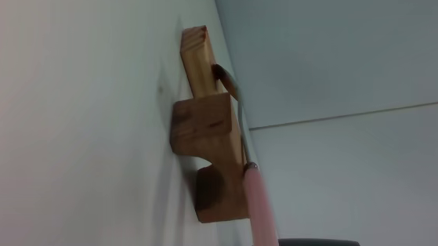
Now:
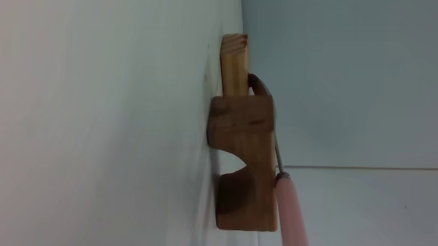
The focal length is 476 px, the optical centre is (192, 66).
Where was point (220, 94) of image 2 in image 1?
[185, 94]
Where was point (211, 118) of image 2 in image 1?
[174, 126]
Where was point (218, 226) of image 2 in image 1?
[200, 221]
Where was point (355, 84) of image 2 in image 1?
[333, 36]
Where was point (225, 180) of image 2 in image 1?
[202, 174]
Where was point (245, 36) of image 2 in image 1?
[204, 27]
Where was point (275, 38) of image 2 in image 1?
[248, 6]
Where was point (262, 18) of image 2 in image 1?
out of view
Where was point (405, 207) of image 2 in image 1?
[400, 143]
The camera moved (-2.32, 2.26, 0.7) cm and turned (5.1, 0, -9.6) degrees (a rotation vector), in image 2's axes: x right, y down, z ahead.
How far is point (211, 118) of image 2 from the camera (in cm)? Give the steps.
Match in image 1: (174, 126)
Lens distortion: small
Corrected for the turn = (174, 126) rotated by (-5.1, 0, 9.6) degrees = (160, 166)
Disparity in x = 160 - 211 = -51 px
Pixels from centre = 160 - 192 = -32 px
Depth = (focal length × move right - pixels from centre × move ahead) / disparity = (476 × (-2.32) - (-32) × 0.7) / (-51) = (-1104.32 - (-22.4)) / (-51) = -1081.92 / (-51) = 21.2 cm
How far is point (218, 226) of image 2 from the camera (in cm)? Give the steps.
Match in image 1: (200, 221)
Lens distortion: small
Corrected for the turn = (200, 221) rotated by (-5.1, 0, 9.6) degrees = (170, 268)
Disparity in x = 170 - 218 = -48 px
Pixels from centre = 170 - 192 = -22 px
Depth = (focal length × move right - pixels from centre × move ahead) / disparity = (476 × (-2.32) - (-22) × 0.7) / (-48) = (-1104.32 - (-15.4)) / (-48) = -1088.92 / (-48) = 22.7 cm
